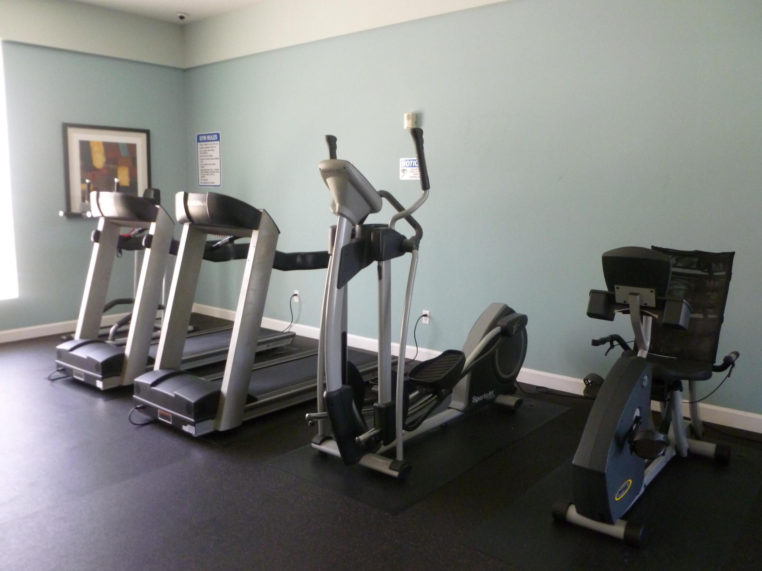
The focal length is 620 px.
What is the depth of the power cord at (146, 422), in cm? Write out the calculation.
Edges: (135, 405), (151, 423)
True size: about 15.2 cm
Size in pixels = sqrt((151 - 135)^2 + (423 - 405)^2) = 24 px
Distance from the camera = focal length * true size / size in pixels = 620 * 15.2 / 24 = 392.7 cm
